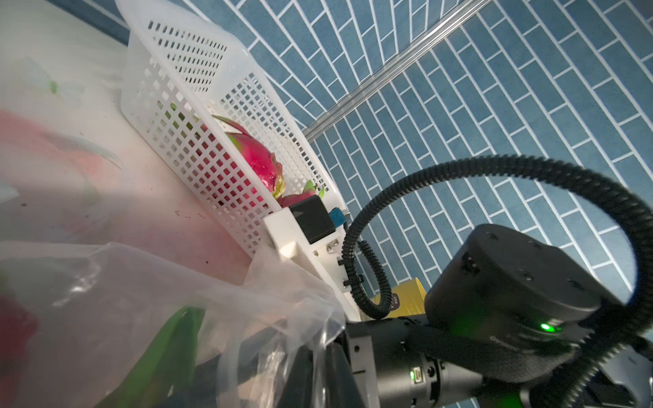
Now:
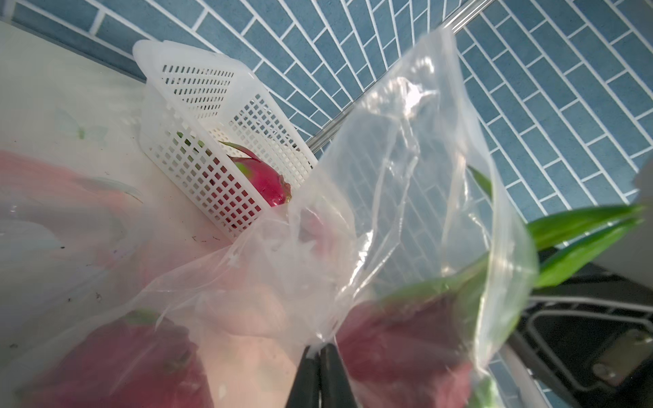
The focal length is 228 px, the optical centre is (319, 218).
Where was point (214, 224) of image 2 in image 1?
[199, 200]
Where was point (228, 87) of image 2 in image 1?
[220, 61]
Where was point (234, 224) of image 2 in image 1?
[221, 201]
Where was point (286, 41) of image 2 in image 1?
[284, 20]
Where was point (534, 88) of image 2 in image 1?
[525, 90]
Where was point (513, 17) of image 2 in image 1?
[508, 20]
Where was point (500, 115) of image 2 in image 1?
[492, 115]
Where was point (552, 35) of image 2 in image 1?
[544, 39]
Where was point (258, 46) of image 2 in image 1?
[254, 22]
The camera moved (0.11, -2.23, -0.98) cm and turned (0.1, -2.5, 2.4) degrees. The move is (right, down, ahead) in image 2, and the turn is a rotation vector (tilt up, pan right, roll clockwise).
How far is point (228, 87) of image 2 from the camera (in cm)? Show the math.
Same point in image 1: (220, 61)
Lens distortion: small, but non-square pixels can throw off triangulation
Estimated depth ≈ 39.1 cm
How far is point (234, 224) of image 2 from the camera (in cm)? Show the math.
Same point in image 1: (221, 201)
Lens distortion: small
Without the rotation = (221, 201) rotated by (-0.1, 2.5, -2.4) degrees = (232, 206)
Disparity in y = 206 − 224 = -18 px
Pixels from centre = 206 − 218 = -12 px
Depth = (focal length × move down − pixels from centre × move ahead) / disparity = (228 × (-2.23) − (-12) × (-0.98)) / (-18) = (-508.44 − 11.76) / (-18) = -520.2 / (-18) = 28.9 cm
